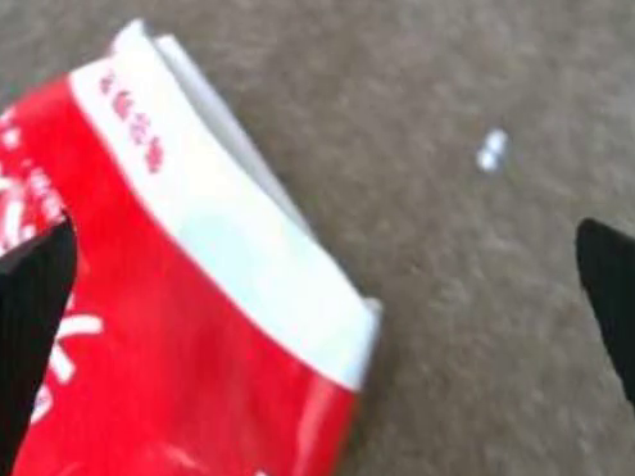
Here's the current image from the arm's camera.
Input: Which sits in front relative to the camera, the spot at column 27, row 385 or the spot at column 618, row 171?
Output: The spot at column 27, row 385
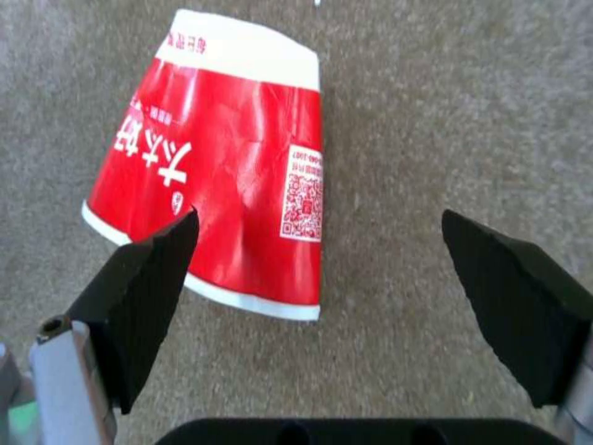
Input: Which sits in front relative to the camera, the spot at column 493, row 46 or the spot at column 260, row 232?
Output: The spot at column 260, row 232
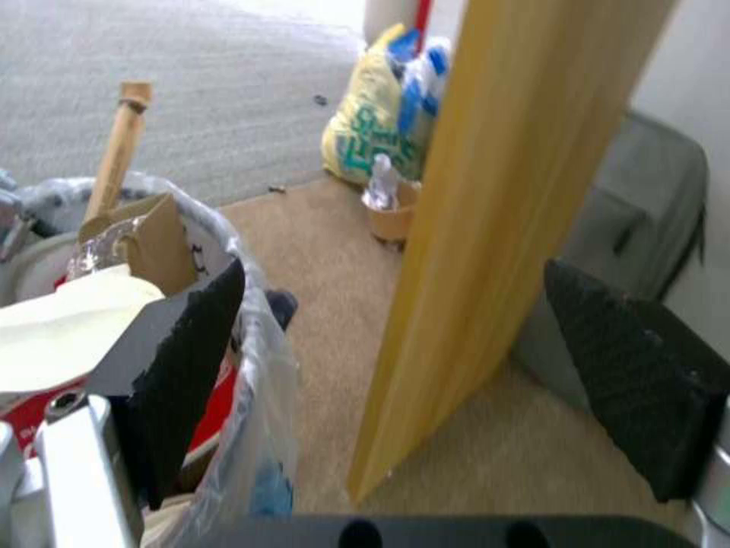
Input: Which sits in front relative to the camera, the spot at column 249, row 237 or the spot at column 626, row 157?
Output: The spot at column 626, row 157
